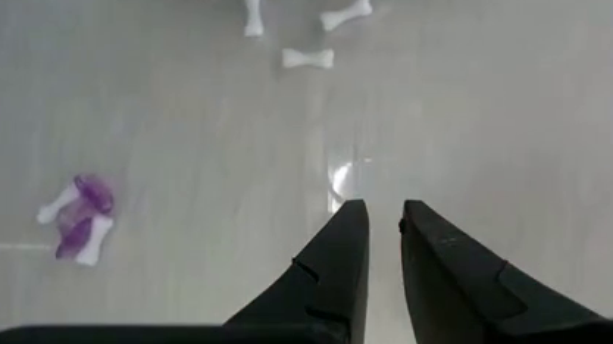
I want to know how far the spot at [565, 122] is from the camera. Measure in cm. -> The camera is 19.8 cm from the spot at [565, 122].
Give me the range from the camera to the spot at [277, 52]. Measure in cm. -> Looks like 22.8 cm.
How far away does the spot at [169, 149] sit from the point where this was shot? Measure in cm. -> The spot at [169, 149] sits about 23.7 cm away.
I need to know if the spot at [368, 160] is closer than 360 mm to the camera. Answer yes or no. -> Yes.
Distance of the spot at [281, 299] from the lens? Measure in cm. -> 6.6 cm, roughly.
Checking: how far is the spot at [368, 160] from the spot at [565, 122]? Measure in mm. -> They're about 88 mm apart.
